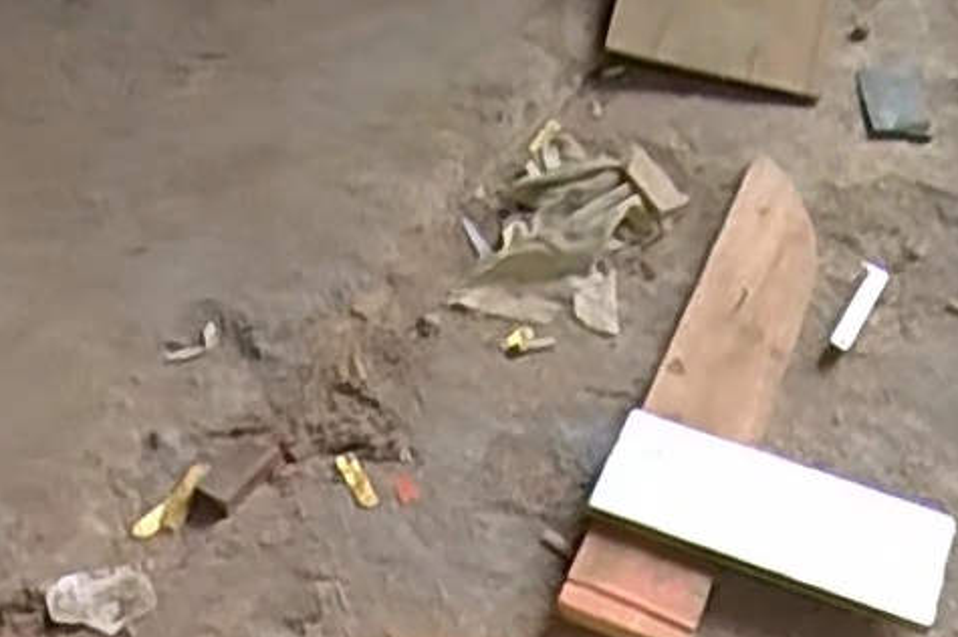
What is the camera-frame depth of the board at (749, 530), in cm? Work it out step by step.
Opposite edges: (607, 457), (946, 575)
Real size across the view ≈ 27.4 cm
Size in the image = √((946 − 607)² + (575 − 457)²) = 359 px
Focal length ≈ 1330 px
Distance from the camera = focal length × real size ÷ size in the image = 1330 × 27.4 ÷ 359 = 101.5 cm
